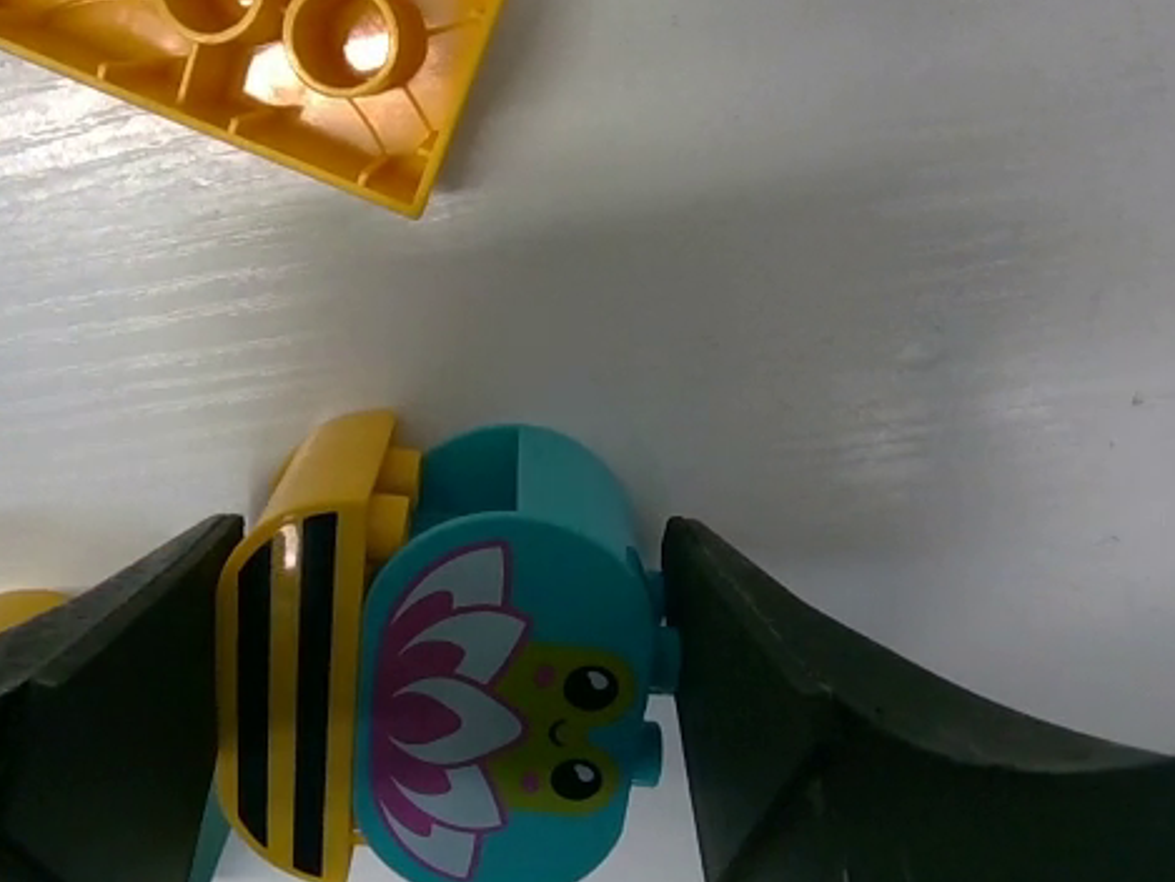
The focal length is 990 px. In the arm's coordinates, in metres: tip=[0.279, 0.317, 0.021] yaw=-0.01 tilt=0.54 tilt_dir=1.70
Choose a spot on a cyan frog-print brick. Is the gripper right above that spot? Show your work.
Cyan frog-print brick: at (519, 690)
Where the gripper would land: (451, 545)
Offset right in the image ≈ 0.013 m
Offset up in the image ≈ 0.000 m
Image right, in the arm's axes = (cos(yaw), sin(yaw)) = (cos(-0.01), sin(-0.01)) = (1.000, -0.010)
Image up, in the arm's axes = (-sin(yaw), cos(yaw)) = (0.010, 1.000)
Move = offset right × image right + offset up × image up = 0.013 × (1.000, -0.010) + 0.000 × (0.010, 1.000) = (0.013, 0.000) m
Target = tip + move = (0.279, 0.317) + (0.013, 0.000) = (0.292, 0.317) m
Length of the move = √(0.013² + 0.000²) = 0.013 m
Lined up (within 0.02 m)? 0.013 < 0.02, so yes
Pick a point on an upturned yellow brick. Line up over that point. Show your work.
Upturned yellow brick: at (211, 8)
Where the gripper would land: (451, 545)
Offset right in the image ≈ -0.028 m
Offset up in the image ≈ 0.075 m
Image right, in the arm's axes = (cos(yaw), sin(yaw)) = (cos(-0.01), sin(-0.01)) = (1.000, -0.010)
Image up, in the arm's axes = (-sin(yaw), cos(yaw)) = (0.010, 1.000)
Move = offset right × image right + offset up × image up = -0.028 × (1.000, -0.010) + 0.075 × (0.010, 1.000) = (-0.027, 0.075) m
Target = tip + move = (0.279, 0.317) + (-0.027, 0.075) = (0.252, 0.392) m
Length of the move = √((-0.027)² + 0.075²) = 0.080 m
Lined up to begin with (within 0.02 m)? 0.080 ≥ 0.02, so no
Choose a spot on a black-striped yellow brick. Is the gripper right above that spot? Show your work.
Black-striped yellow brick: at (296, 690)
Where the gripper would land: (451, 545)
Offset right in the image ≈ -0.014 m
Offset up in the image ≈ -0.001 m
Image right, in the arm's axes = (cos(yaw), sin(yaw)) = (cos(-0.01), sin(-0.01)) = (1.000, -0.010)
Image up, in the arm's axes = (-sin(yaw), cos(yaw)) = (0.010, 1.000)
Move = offset right × image right + offset up × image up = -0.014 × (1.000, -0.010) + (-0.001) × (0.010, 1.000) = (-0.014, -0.001) m
Target = tip + move = (0.279, 0.317) + (-0.014, -0.001) = (0.265, 0.316) m
Length of the move = √((-0.014)² + (-0.001)²) = 0.014 m
Lined up (within 0.02 m)? 0.014 < 0.02, so yes
